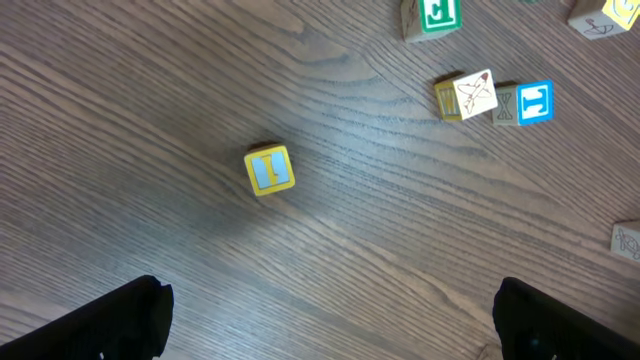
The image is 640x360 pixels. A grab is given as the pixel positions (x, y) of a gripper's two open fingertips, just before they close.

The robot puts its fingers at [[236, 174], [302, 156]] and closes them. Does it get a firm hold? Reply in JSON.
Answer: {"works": true}

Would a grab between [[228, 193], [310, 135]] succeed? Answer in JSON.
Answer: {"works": true}

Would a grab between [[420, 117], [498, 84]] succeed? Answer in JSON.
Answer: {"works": false, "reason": "blocked"}

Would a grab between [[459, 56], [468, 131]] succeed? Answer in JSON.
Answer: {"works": true}

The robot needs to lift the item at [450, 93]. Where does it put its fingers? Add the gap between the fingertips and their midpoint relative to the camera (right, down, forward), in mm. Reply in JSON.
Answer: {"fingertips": [[444, 50], [467, 138]], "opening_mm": 72, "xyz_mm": [108, -68, 259]}

